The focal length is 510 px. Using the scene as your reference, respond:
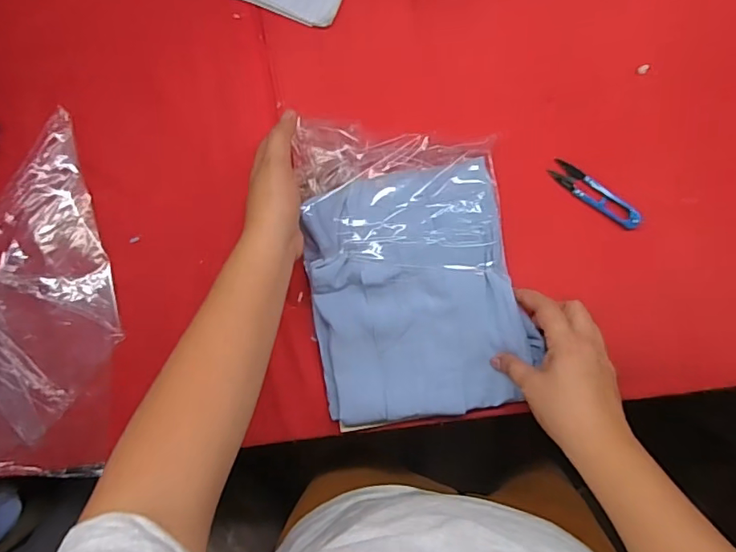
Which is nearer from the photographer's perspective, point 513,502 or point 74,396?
point 74,396

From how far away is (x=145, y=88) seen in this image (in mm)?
564

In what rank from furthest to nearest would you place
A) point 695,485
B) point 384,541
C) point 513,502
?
point 695,485 → point 513,502 → point 384,541

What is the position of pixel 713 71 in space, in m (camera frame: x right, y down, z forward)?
(0.348, -0.207, 0.541)

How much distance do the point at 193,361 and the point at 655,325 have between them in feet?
1.527

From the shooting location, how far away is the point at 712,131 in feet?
1.777

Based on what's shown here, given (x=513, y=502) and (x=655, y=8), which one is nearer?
(x=655, y=8)

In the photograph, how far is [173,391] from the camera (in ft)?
1.186

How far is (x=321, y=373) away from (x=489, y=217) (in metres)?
0.243

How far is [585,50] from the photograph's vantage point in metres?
0.557

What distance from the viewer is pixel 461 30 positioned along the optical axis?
22.69 inches

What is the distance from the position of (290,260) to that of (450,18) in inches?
13.36

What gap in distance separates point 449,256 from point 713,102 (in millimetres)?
311

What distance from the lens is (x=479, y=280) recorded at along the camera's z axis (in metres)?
0.522

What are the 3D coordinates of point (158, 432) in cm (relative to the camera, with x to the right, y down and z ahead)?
(-14.7, 11.0, 34.8)

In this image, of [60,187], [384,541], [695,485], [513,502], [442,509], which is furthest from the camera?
[695,485]

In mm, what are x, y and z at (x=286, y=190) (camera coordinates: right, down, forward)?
(-73, -76, 453)

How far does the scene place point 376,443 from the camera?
131.2cm

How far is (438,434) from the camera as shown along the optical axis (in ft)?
4.162

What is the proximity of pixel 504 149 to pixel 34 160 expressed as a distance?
545 mm

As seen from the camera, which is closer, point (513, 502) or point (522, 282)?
point (522, 282)

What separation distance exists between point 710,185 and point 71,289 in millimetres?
696

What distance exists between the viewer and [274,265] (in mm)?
431
